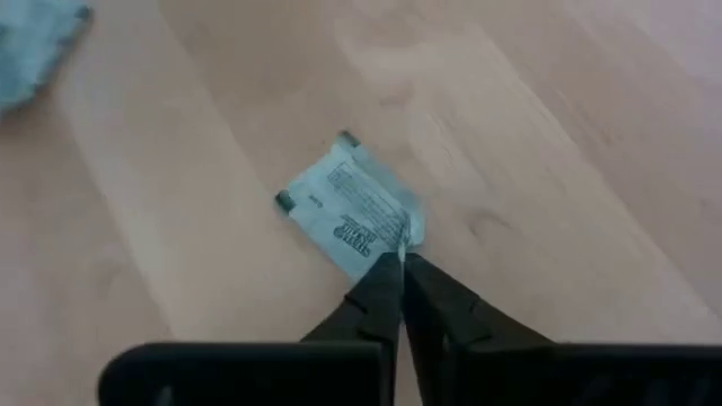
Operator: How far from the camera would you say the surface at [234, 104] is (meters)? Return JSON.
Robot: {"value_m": 0.13}
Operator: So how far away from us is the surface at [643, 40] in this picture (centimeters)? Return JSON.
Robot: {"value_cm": 13}
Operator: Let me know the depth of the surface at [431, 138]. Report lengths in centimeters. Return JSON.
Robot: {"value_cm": 12}
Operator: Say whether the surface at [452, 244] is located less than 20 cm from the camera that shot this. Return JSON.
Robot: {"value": true}
